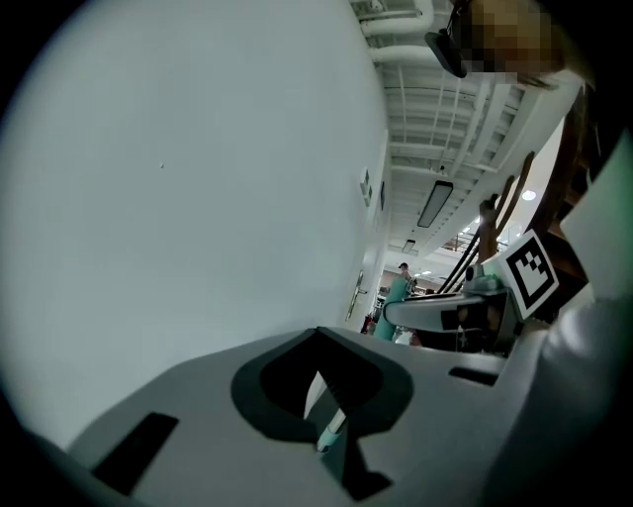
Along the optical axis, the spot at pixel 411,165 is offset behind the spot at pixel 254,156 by 130 cm.
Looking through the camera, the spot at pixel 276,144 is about 17 cm away.
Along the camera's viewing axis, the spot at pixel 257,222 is 18 cm out.
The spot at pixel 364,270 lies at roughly 102 cm from the camera.
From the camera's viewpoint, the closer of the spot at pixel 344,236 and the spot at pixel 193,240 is the spot at pixel 193,240.
